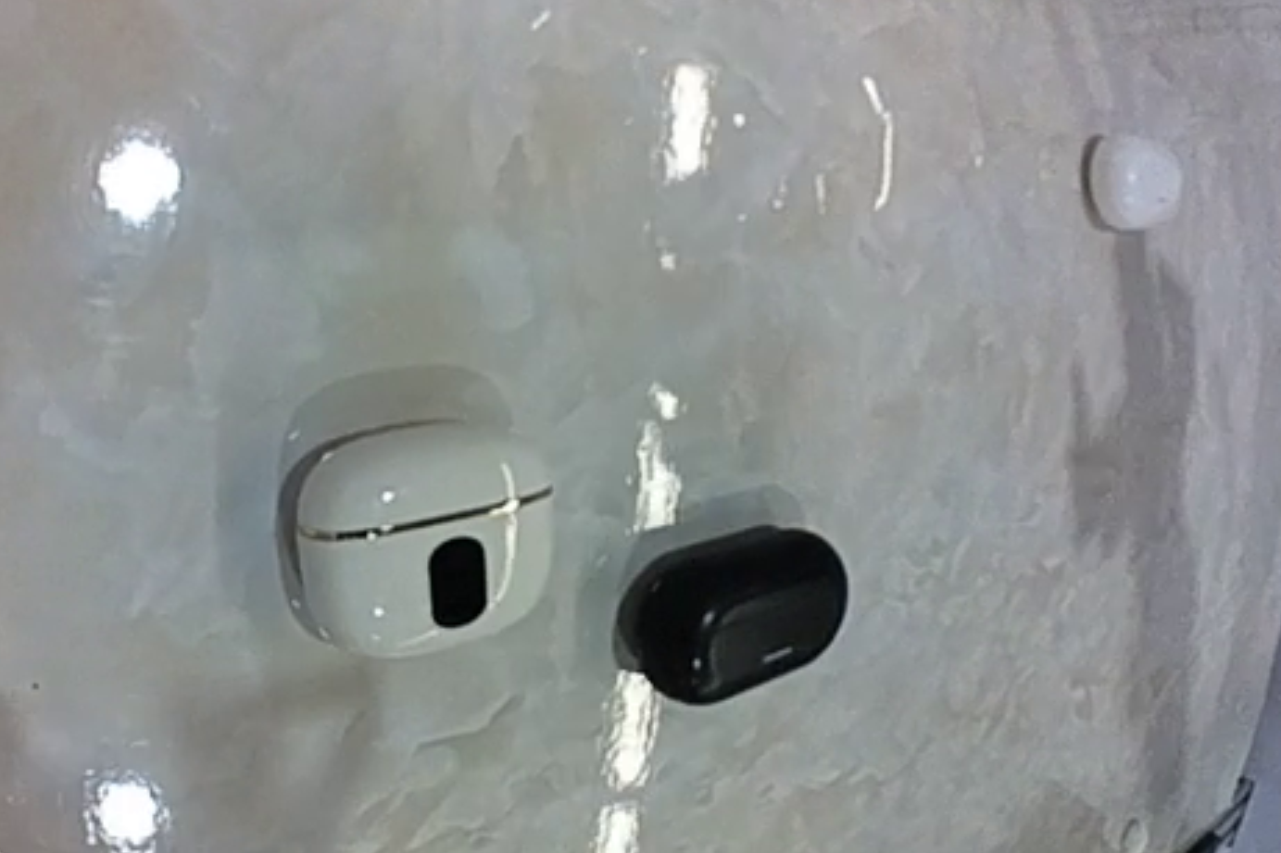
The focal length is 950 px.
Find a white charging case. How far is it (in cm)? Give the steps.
Location: (420, 520)
Edge pixels: (295, 540), (551, 540)
Size in pixels = 551 − 295 = 256 px
Actual size ≈ 5.2 cm
Distance = focal length × actual size ÷ size in pixels = 950 × 5.2 ÷ 256 = 19.3 cm
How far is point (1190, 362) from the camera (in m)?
0.407
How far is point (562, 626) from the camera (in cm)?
22.7
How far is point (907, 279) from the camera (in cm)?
27.0
